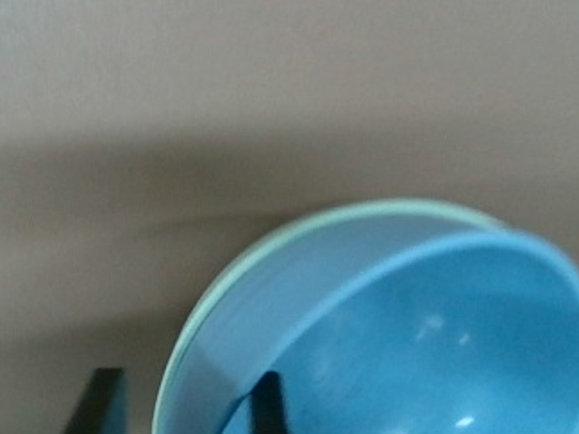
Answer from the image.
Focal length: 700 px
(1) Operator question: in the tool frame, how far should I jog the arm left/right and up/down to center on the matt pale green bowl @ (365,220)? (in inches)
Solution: The sideways and vertical offset from the gripper's axis to the matt pale green bowl @ (365,220) is 2.2 inches to the right and 1.3 inches up.
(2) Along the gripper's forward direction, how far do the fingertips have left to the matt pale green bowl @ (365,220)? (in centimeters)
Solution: The gripper's remaining advance to be level with the matt pale green bowl @ (365,220) is 7.2 centimeters.
